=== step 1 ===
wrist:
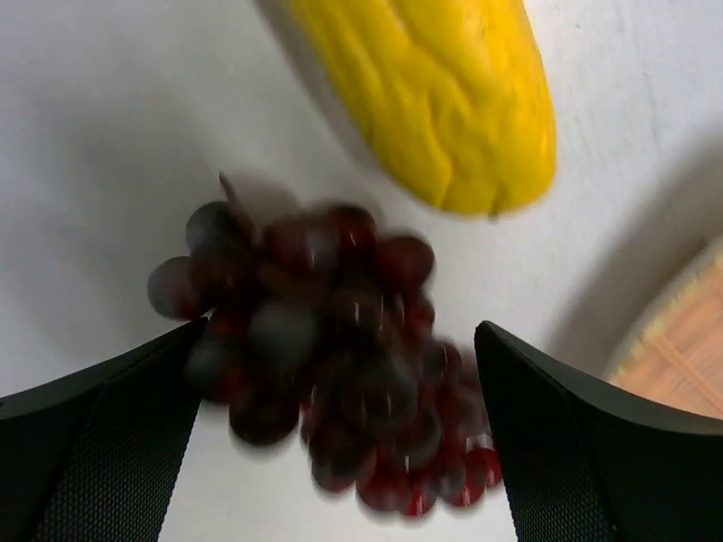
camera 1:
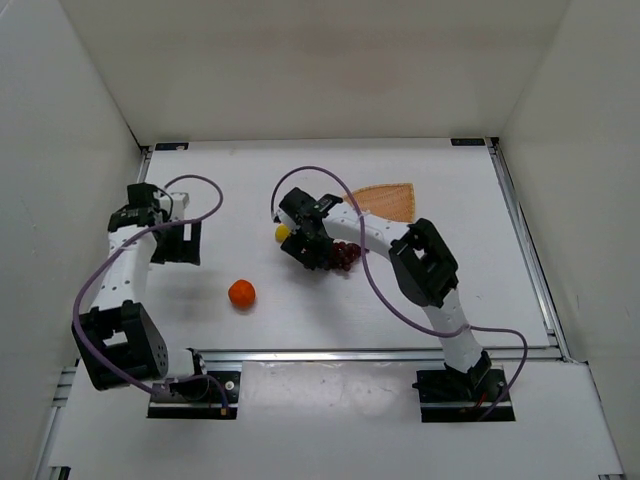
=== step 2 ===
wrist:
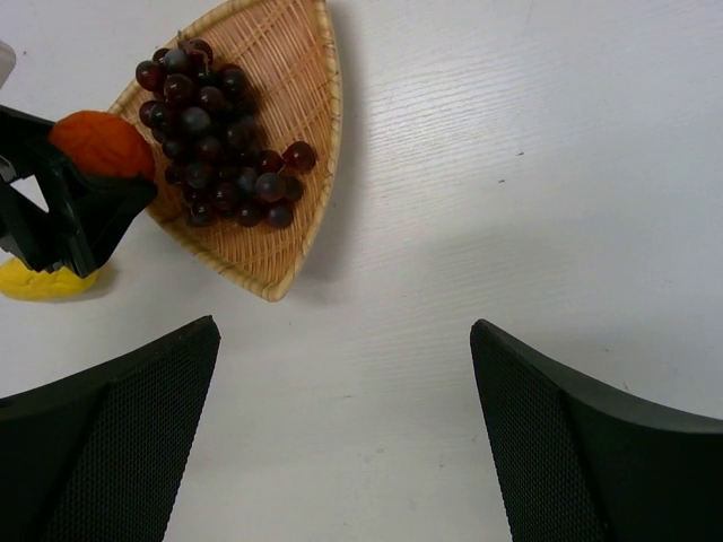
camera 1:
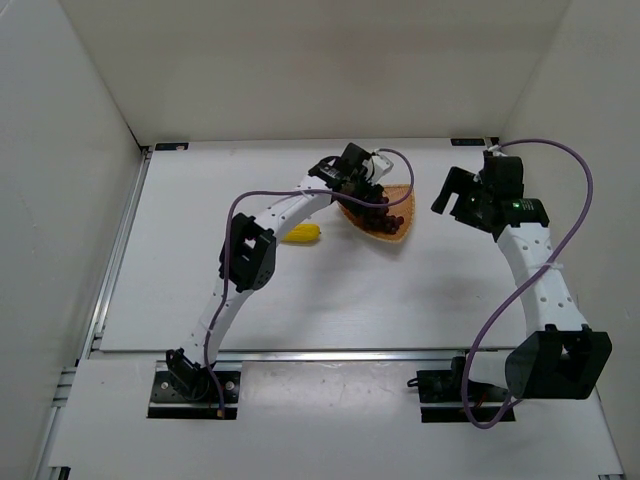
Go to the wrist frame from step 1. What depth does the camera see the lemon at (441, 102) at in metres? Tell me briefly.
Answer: The lemon at (441, 102) is at a depth of 0.082 m.
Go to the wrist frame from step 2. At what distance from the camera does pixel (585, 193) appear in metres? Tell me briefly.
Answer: The z-distance from the camera to pixel (585, 193) is 0.293 m.
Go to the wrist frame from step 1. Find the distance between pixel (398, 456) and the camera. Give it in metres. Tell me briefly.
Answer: Pixel (398, 456) lies at roughly 0.110 m from the camera.
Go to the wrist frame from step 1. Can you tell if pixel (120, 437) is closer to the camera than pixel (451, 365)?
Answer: yes
